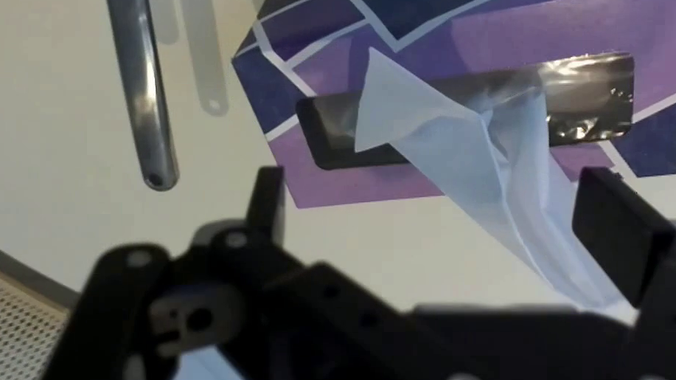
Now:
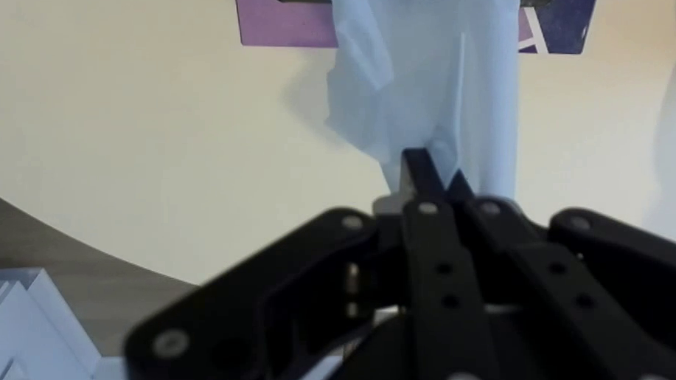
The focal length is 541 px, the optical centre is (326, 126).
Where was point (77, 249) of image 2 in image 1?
hidden
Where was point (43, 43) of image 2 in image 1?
[122, 183]
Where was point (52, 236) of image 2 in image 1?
hidden
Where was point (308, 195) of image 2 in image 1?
[401, 278]
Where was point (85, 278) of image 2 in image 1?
hidden
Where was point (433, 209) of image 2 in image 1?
on the gripper
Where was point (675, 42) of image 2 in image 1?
out of view
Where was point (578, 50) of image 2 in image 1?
[674, 170]
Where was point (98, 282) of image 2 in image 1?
hidden
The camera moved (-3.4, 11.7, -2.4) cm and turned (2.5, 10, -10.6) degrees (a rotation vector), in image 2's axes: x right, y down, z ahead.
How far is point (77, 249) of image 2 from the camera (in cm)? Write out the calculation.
Match in image 1: hidden, so can't triangulate
Depth ≈ 196.4 cm
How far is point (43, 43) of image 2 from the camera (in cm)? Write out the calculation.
Match in image 1: (122, 183)
Lens distortion: small
Corrected for the turn = (122, 183) rotated by (-2.5, -10, 10.6) degrees = (-6, 162)
Disparity in y = 162 - 43 = 119 px
Pixels from centre = 162 - 126 = 36 px
Depth = (focal length · move down - pixels from centre · move ahead) / disparity = (541 · 11.7 - 36 · (-2.4)) / 119 = (6329.7 - (-86.4)) / 119 = 6416.1 / 119 = 53.9 cm
